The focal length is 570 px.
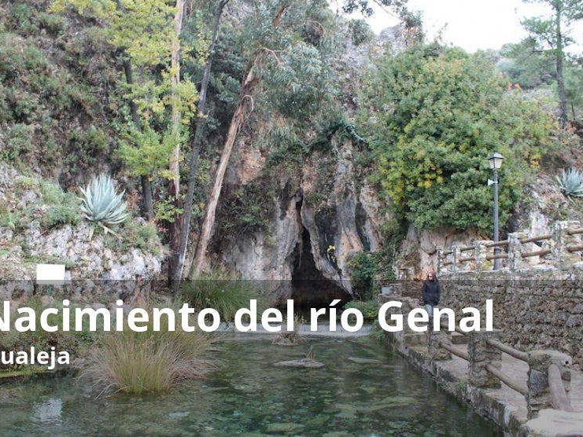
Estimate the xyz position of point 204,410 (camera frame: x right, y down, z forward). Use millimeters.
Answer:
(-1079, 2379, 7033)

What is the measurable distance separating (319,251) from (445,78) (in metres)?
8.36

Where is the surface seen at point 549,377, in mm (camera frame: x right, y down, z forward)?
(2347, 1449, 5113)

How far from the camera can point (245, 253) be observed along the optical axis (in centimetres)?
2255

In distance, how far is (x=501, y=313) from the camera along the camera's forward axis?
11.7 metres

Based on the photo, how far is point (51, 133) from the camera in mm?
16776

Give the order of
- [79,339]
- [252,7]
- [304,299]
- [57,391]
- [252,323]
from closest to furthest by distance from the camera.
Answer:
[57,391] → [79,339] → [252,323] → [252,7] → [304,299]

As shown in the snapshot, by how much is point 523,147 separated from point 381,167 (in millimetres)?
4687

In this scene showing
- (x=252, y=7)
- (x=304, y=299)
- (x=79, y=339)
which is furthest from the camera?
(x=304, y=299)

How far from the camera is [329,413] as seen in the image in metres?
7.11

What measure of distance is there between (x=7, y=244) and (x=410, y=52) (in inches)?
555

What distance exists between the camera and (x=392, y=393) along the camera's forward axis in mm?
8278

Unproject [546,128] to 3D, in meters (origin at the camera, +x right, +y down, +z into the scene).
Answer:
(9.06, -3.20, 19.97)

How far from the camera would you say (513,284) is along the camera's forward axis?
1115 centimetres

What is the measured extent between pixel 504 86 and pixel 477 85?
1.76 meters

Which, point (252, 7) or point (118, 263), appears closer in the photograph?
point (118, 263)

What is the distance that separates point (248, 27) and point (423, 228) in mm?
8587

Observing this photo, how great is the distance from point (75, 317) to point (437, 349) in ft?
21.0

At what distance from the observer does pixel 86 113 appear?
18.4m

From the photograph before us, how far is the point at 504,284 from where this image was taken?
458 inches

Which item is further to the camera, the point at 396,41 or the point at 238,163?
the point at 396,41

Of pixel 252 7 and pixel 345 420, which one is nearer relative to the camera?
pixel 345 420

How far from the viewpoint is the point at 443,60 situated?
62.3ft
